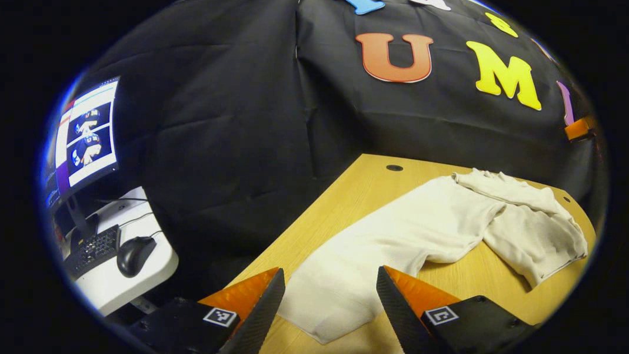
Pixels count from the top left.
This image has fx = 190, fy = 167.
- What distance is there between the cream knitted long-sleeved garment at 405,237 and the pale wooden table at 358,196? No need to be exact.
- Roughly 15 centimetres in a straight line.
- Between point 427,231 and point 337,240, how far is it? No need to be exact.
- About 14 centimetres apart.
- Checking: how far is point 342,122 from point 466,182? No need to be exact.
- About 51 centimetres apart.
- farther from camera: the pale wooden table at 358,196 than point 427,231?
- Yes.
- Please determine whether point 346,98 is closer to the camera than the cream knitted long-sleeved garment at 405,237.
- No.
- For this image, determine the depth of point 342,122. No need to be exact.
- Roughly 71 centimetres.
